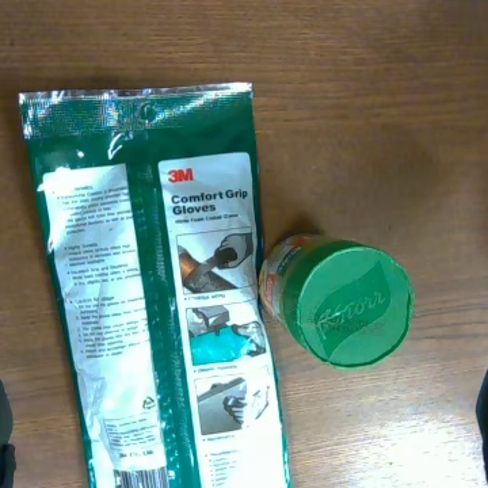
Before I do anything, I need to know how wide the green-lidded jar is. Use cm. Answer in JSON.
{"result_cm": 6.1}
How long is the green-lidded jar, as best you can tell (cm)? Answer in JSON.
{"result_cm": 9.0}
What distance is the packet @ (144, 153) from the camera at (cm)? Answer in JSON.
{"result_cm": 27.2}
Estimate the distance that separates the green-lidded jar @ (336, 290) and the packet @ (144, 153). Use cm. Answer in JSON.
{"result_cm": 14.2}
